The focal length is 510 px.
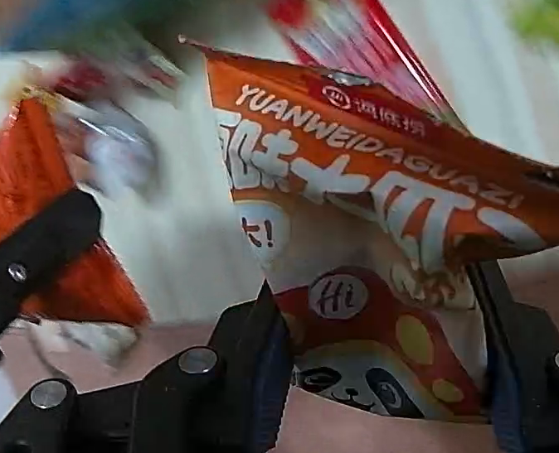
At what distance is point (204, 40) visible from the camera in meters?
0.333

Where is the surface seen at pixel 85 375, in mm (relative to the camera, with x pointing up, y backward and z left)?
(-192, -593, 246)

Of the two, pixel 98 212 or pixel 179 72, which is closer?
pixel 98 212

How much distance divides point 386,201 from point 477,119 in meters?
0.176

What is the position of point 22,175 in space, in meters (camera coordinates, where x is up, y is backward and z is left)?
(0.015, -0.182, 0.101)

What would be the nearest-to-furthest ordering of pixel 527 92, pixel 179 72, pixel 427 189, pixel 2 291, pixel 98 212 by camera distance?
1. pixel 427 189
2. pixel 2 291
3. pixel 98 212
4. pixel 527 92
5. pixel 179 72

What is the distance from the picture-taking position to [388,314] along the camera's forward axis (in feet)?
0.311

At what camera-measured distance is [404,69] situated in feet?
0.823

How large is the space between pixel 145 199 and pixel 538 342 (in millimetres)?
372

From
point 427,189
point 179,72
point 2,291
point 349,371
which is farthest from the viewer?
point 179,72

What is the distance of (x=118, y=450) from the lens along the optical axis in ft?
0.253

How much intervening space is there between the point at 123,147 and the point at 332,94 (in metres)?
0.358

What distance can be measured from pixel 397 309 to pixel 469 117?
0.175 metres

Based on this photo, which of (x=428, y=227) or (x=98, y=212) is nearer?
(x=428, y=227)

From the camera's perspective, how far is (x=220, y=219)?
1.199ft

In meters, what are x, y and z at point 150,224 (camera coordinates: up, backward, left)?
(-0.001, -0.422, 0.108)

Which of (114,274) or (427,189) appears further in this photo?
(114,274)

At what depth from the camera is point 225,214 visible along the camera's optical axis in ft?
1.185

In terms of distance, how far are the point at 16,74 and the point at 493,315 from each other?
1.980 feet

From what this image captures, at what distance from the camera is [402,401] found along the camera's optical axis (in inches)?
4.03

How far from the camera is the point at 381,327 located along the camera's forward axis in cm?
9.6

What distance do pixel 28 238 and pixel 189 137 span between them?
8.48 inches

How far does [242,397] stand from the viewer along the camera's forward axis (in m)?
0.082
